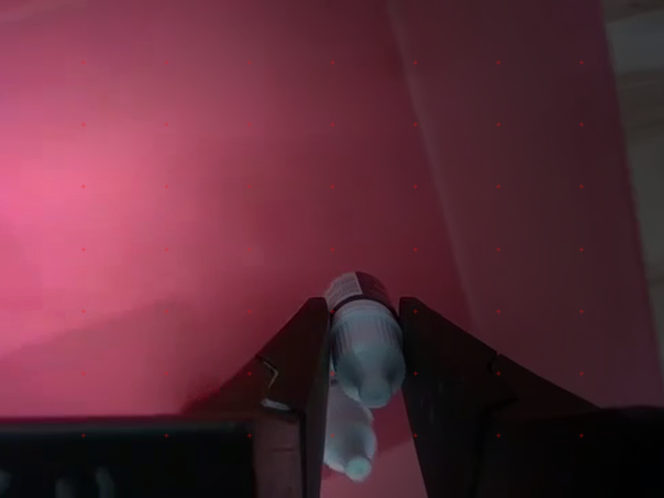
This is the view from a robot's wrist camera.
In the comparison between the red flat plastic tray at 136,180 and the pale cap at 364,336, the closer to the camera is the pale cap.
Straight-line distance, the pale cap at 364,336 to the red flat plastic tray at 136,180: 0.082m.
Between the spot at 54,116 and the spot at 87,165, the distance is 0.015m.
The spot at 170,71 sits 0.125m from the camera.
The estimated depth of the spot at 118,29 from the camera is 0.121m.
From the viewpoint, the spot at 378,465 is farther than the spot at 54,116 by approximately 0.041m.
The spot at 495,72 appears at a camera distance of 0.146m.
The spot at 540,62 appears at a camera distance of 0.149m.
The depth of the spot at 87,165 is 0.125m.
